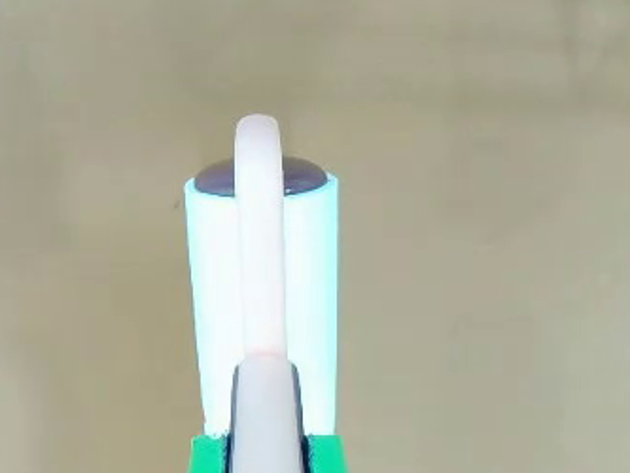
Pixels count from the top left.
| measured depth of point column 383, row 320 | 14.9 inches |
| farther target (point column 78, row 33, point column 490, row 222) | point column 490, row 222 |
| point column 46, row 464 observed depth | 14.4 inches |
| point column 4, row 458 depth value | 14.3 inches |
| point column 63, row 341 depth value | 14.0 inches |
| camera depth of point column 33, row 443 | 14.3 inches |
